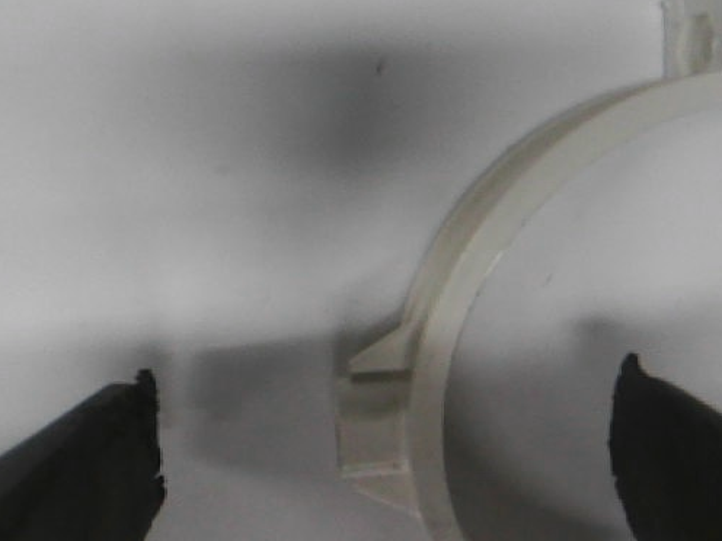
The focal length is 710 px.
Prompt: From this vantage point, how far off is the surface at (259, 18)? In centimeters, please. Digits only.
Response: 12.8

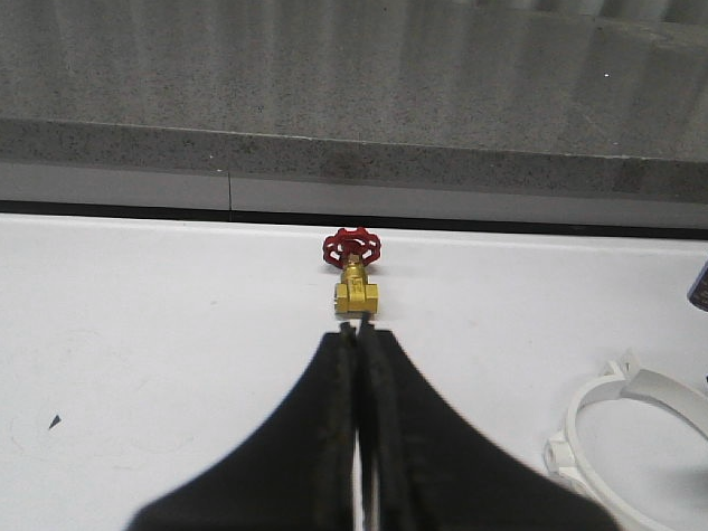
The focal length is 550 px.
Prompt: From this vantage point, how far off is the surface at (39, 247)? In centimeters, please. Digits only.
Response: 48.7

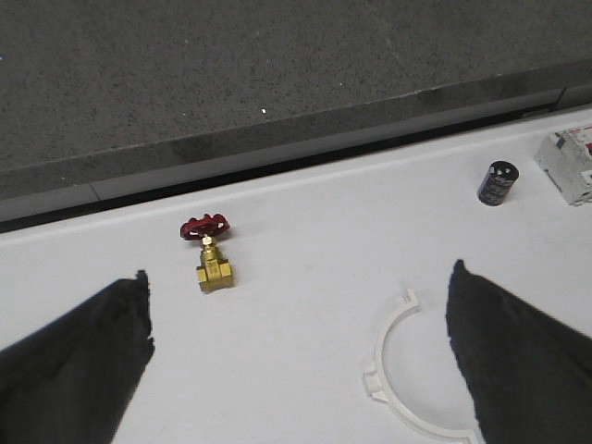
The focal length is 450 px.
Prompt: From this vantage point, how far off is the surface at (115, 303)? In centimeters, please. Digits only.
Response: 9.2

